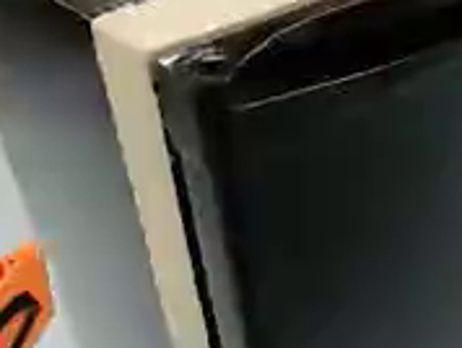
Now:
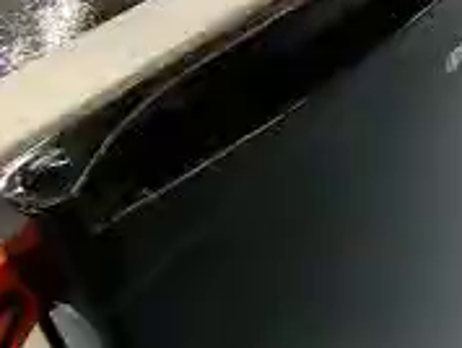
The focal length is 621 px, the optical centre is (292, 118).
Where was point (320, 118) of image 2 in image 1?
[426, 76]
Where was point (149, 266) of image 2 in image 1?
[266, 151]
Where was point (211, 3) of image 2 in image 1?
out of view
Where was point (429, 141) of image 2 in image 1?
out of view
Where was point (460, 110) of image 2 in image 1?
out of view
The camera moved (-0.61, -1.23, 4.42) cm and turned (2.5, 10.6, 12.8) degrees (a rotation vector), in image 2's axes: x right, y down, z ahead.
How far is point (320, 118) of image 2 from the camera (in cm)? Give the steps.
In image 1: (426, 76)
Lens distortion: small
Without the rotation = (426, 76) rotated by (-2.5, -10.6, -12.8) degrees = (301, 88)
Parallax in y = 88 - 118 = -30 px
Pixels from centre = 88 - 118 = -30 px
Depth = (focal length · move down - pixels from centre · move ahead) / parallax = (621 · (-1.23) - (-30) · 4.42) / (-30) = (-763.83 - (-132.6)) / (-30) = -631.23 / (-30) = 21.0 cm
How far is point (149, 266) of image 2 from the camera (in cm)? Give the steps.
In image 1: (266, 151)
Lens distortion: small
Without the rotation = (266, 151) rotated by (-2.5, -10.6, -12.8) degrees = (161, 197)
Parallax in y = 197 - 266 = -69 px
Pixels from centre = 197 - 118 = 79 px
Depth = (focal length · move down - pixels from centre · move ahead) / parallax = (621 · (-1.23) - 79 · 4.42) / (-69) = (-763.83 - 349.18) / (-69) = -1113.01 / (-69) = 16.1 cm
